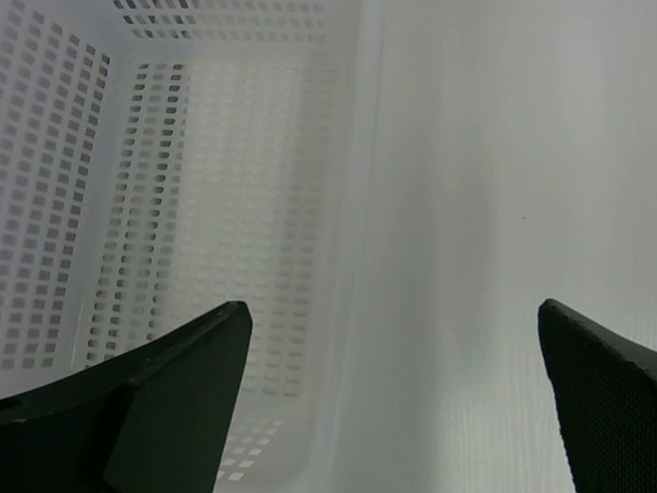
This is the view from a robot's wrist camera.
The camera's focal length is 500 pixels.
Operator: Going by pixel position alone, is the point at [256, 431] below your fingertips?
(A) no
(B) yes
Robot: B
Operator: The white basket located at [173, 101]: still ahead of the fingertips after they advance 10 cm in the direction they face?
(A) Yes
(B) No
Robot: A
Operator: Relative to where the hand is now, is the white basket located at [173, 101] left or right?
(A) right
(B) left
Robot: B
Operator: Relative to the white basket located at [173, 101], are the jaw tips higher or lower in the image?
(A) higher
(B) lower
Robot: B
